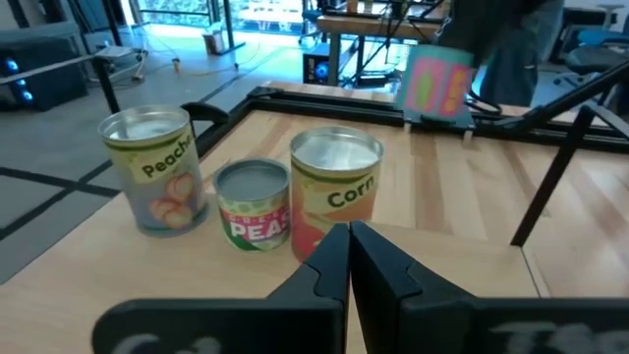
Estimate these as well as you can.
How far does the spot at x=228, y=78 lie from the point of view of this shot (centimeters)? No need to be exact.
316
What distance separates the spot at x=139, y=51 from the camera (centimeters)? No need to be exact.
330
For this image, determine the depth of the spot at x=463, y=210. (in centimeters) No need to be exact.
39
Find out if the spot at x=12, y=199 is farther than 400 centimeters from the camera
No.
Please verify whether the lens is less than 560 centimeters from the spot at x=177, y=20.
Yes.
